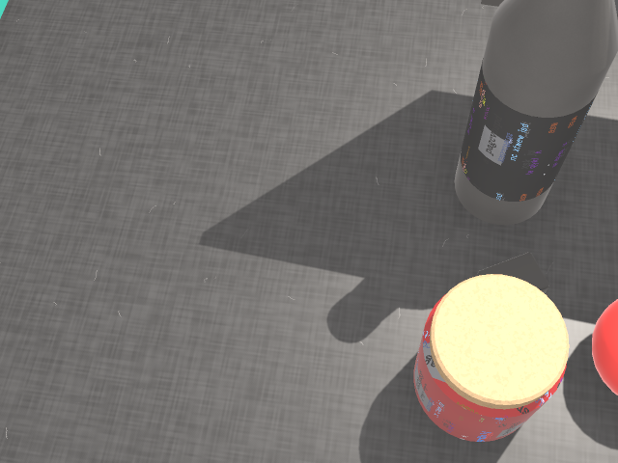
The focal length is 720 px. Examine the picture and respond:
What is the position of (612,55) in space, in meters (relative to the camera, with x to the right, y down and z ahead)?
(0.177, -0.103, 0.415)

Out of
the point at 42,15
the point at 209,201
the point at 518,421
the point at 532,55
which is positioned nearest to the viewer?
the point at 532,55

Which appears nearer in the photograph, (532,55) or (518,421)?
(532,55)

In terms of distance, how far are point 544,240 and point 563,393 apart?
123 millimetres

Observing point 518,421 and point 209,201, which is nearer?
point 518,421

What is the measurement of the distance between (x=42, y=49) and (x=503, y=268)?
47.5cm

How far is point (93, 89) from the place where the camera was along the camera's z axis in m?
0.666

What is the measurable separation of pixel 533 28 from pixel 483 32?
27.9cm

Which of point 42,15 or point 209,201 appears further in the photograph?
point 42,15

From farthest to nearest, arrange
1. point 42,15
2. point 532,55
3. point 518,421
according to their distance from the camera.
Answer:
point 42,15
point 518,421
point 532,55

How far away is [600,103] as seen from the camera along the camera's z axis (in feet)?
2.051

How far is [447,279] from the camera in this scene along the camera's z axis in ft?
1.843

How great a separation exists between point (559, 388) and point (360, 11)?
1.284ft

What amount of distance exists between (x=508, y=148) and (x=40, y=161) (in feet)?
1.316

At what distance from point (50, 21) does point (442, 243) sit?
0.440 m

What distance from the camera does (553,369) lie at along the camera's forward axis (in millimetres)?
417

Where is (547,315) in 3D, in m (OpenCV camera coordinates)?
(0.144, 0.051, 0.432)

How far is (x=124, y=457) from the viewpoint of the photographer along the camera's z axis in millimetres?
517

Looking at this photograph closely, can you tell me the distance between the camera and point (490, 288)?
44.2 cm

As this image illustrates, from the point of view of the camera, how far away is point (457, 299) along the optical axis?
44.0 centimetres

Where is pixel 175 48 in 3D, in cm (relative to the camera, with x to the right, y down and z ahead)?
(-12.7, -17.4, 68.2)

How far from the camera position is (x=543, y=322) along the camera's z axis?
43.0cm

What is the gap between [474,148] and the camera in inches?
20.38
